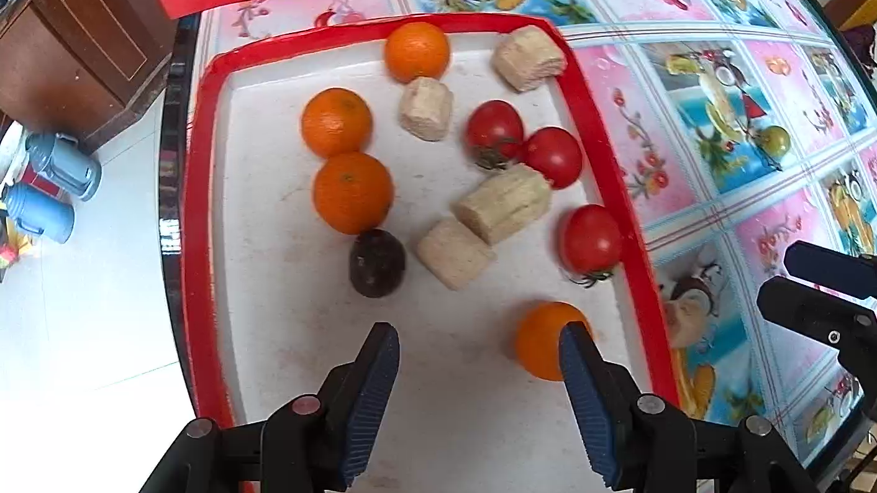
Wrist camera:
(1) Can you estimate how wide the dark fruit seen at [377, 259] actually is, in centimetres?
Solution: 2.3
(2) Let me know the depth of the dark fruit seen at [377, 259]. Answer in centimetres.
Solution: 15.0
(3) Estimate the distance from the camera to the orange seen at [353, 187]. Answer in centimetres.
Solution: 15.0
